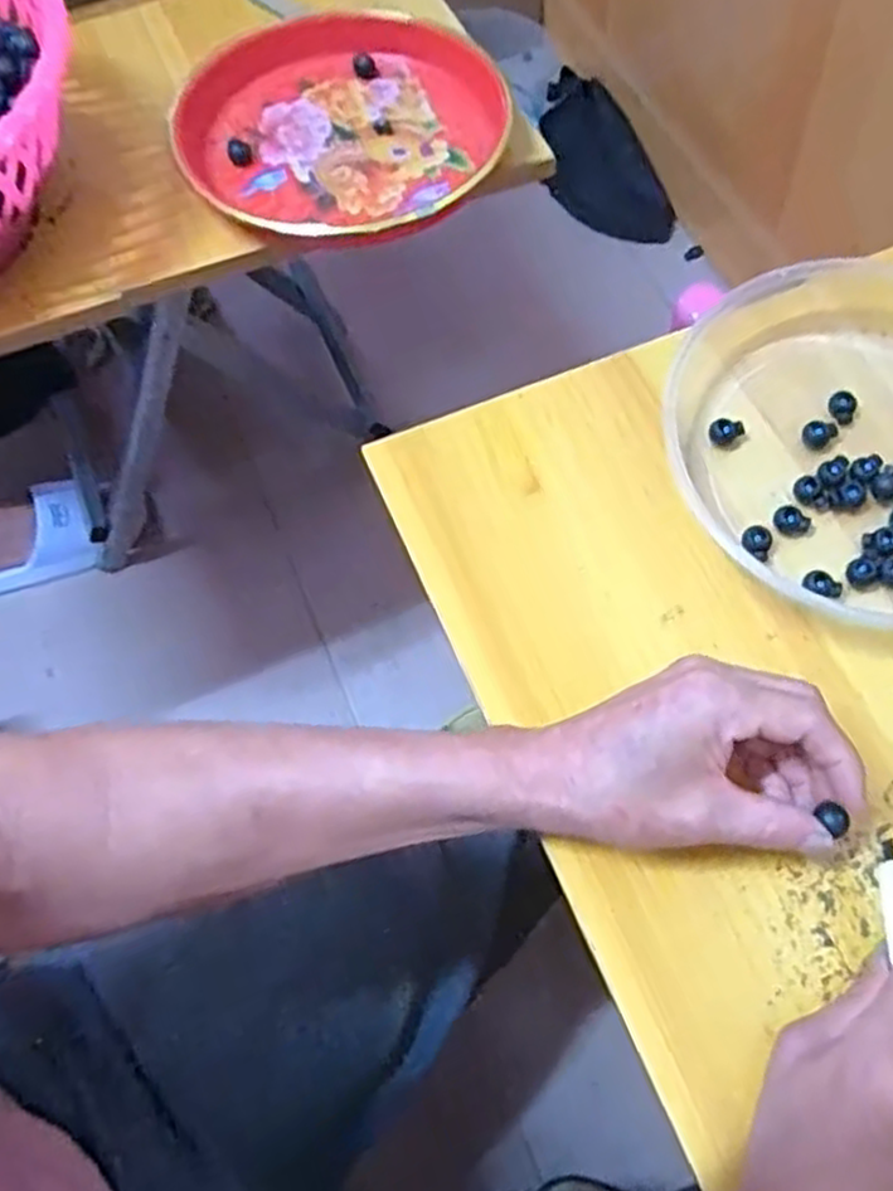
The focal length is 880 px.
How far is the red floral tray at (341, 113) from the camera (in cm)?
58.7
